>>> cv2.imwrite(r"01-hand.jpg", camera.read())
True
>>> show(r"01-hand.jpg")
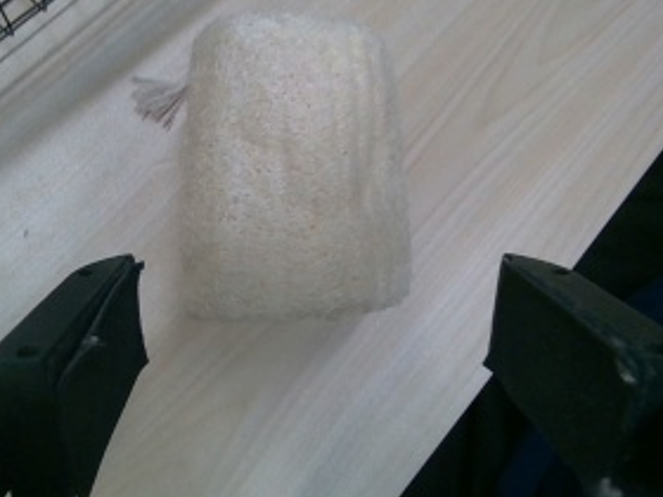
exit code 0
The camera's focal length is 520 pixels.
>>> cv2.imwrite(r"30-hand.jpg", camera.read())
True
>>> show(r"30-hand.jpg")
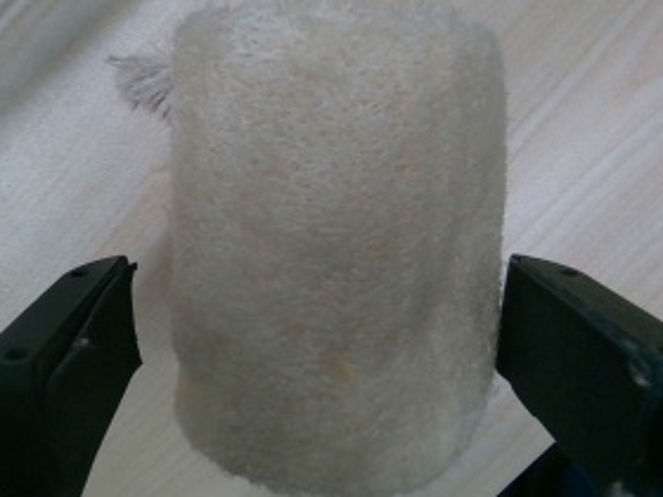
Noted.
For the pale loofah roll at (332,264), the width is five centimetres.
